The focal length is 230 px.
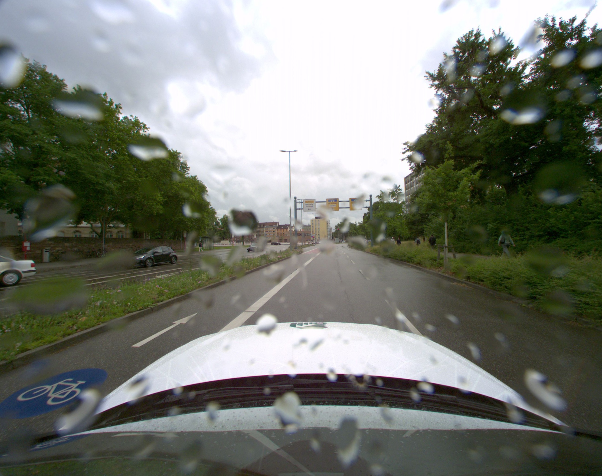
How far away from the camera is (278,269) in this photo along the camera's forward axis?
37.8ft

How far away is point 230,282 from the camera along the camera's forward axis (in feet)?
25.8

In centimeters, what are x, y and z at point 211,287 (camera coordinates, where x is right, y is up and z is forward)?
(-286, -152, 687)

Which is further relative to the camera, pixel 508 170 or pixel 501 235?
pixel 508 170

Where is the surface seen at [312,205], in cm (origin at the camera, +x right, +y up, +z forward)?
(103, 435, 3202)

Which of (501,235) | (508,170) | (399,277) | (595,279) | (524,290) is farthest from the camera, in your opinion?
(508,170)

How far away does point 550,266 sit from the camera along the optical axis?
5100 millimetres

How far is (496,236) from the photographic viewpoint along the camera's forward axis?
15.4 metres

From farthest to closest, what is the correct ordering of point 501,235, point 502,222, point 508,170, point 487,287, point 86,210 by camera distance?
point 86,210, point 508,170, point 502,222, point 501,235, point 487,287

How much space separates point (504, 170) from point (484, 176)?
6.04 feet

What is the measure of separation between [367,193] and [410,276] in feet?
77.6

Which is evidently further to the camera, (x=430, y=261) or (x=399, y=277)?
(x=430, y=261)

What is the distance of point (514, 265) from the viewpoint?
18.7 ft

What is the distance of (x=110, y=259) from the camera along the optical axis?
22.5 meters

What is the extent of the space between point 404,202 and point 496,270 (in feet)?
196

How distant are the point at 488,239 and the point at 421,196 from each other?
9.54 m

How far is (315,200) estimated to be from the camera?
32.1 m

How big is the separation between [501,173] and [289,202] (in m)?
19.8

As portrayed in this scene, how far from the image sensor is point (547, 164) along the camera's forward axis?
66.5ft

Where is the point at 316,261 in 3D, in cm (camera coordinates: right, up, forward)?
(83, -173, 1582)

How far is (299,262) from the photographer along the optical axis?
14825 mm

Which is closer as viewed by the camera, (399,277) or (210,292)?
(210,292)

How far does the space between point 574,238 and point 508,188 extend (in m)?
9.61
